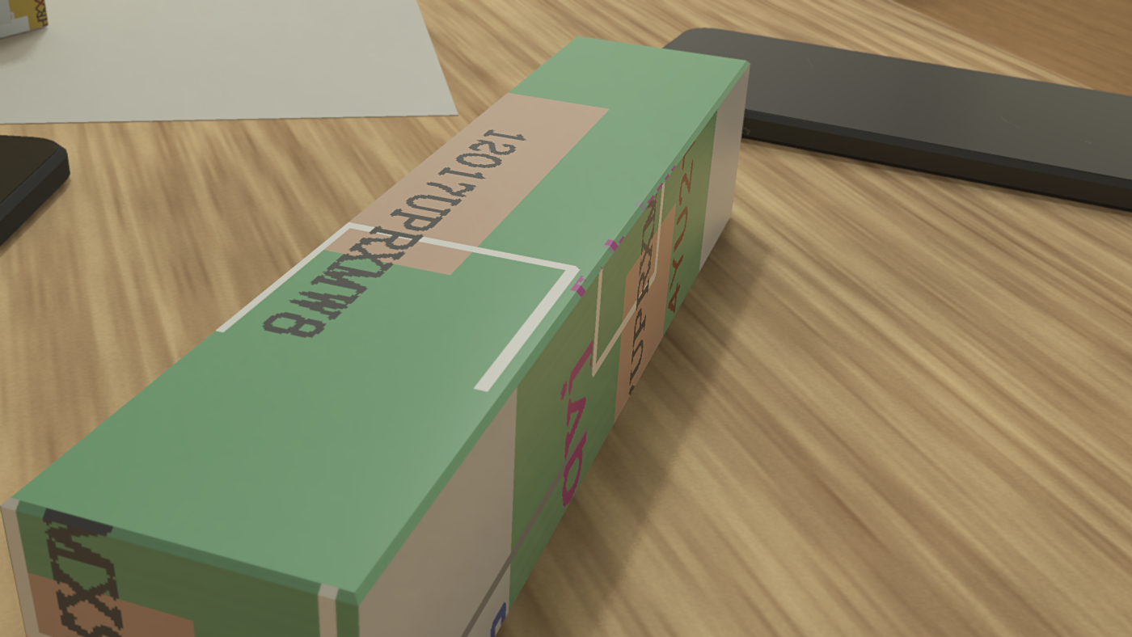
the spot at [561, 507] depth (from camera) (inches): 8
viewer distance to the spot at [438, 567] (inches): 6
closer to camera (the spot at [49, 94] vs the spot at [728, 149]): spot at [728, 149]
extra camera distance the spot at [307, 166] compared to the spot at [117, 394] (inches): 4
